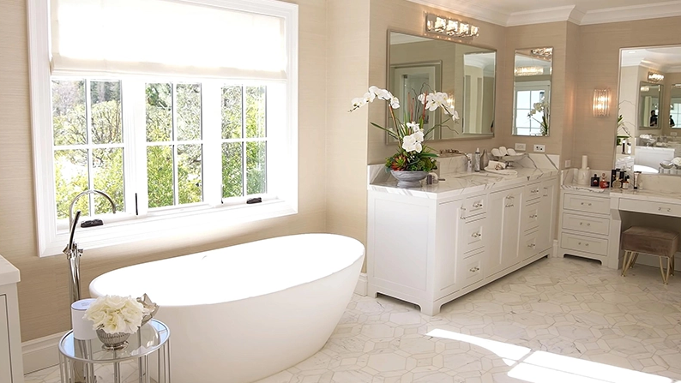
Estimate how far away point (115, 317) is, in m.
2.131
